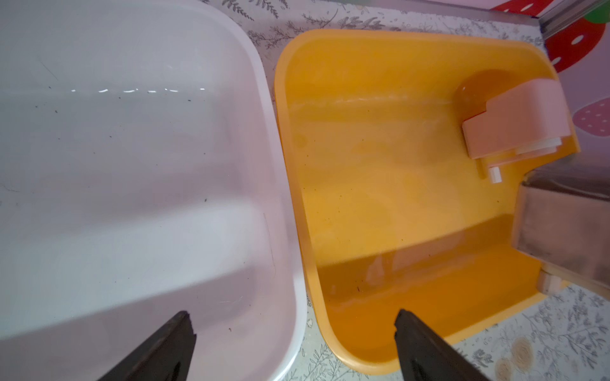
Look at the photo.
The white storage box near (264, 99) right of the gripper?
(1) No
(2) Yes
1
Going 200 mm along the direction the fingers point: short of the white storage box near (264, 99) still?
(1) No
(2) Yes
1
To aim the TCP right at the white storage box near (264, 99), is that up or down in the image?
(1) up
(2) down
1
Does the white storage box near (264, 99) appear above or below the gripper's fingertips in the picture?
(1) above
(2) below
1
